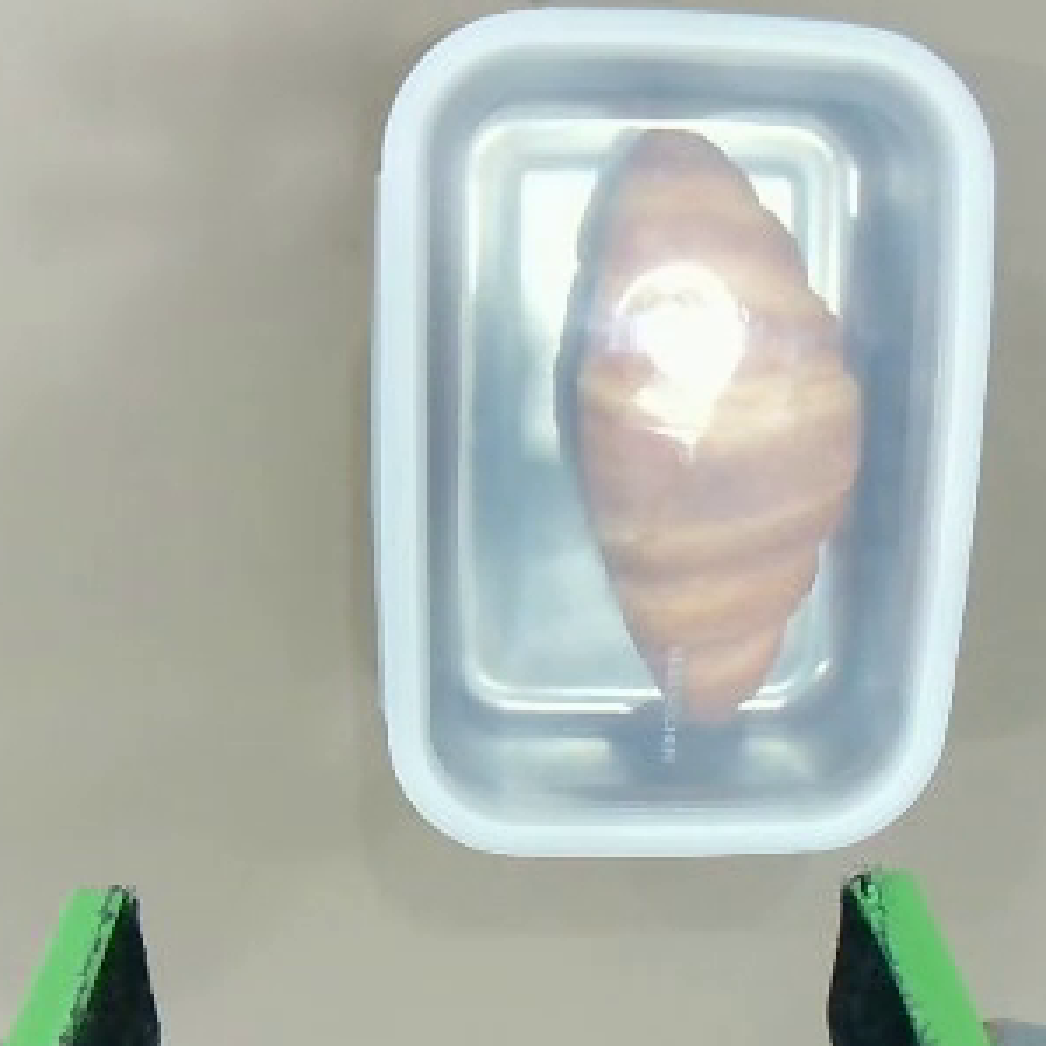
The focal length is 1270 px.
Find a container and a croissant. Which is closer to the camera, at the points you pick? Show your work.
Container: at (540, 739), depth ≈ 35.1 cm
Croissant: at (711, 414), depth ≈ 28.0 cm
Compare the depths: 28.0 < 35.1
Answer: croissant
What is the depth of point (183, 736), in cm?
35.4
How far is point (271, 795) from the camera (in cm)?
35.9
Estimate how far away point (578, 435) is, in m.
0.303
